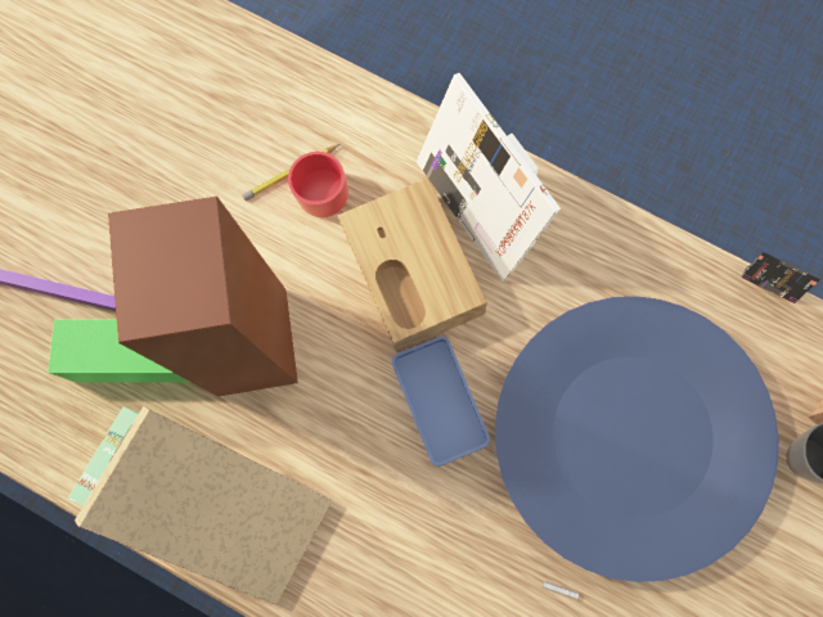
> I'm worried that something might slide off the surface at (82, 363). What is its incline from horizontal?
about 0°
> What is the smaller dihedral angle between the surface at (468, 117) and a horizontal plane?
about 70°
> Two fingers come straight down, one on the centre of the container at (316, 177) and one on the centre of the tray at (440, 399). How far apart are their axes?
about 23 cm
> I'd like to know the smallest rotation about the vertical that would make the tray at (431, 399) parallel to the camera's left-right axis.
about 68°
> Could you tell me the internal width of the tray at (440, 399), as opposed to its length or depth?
about 5 cm
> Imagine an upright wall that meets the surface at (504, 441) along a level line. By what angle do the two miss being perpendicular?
about 19°
